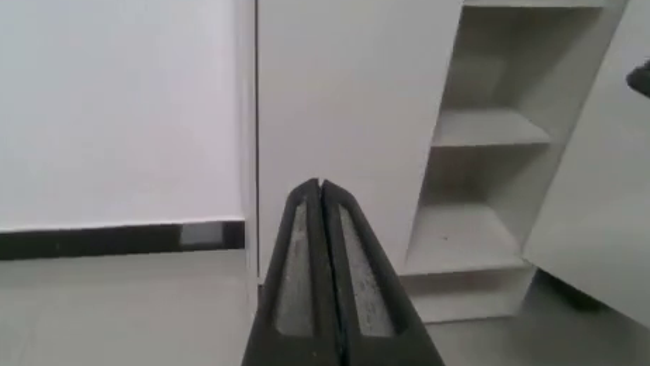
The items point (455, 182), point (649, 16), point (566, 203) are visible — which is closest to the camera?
point (649, 16)

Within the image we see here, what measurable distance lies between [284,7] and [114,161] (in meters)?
0.446

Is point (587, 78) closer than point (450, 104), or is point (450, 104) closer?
point (587, 78)

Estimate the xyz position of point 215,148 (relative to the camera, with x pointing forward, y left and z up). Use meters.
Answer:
(0.783, 0.190, 0.059)

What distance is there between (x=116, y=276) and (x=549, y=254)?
0.724 meters

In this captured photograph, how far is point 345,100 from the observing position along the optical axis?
53.8 centimetres

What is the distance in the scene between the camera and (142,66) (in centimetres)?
69.5

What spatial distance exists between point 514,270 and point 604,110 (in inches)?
12.44

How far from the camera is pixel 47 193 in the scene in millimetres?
749

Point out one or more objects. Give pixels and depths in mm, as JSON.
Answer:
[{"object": "cabinet", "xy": [355, 97], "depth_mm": 539}]

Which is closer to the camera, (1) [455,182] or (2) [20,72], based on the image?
(2) [20,72]

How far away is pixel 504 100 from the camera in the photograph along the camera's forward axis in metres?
0.812

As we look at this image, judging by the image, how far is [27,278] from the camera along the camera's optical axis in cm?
75.9

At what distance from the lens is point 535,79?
2.419 feet

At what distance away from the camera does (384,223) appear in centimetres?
64.6

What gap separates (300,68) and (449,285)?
20.88 inches

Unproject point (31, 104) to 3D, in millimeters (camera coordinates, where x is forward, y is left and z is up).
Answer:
(680, 459, 123)

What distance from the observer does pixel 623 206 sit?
0.629 m
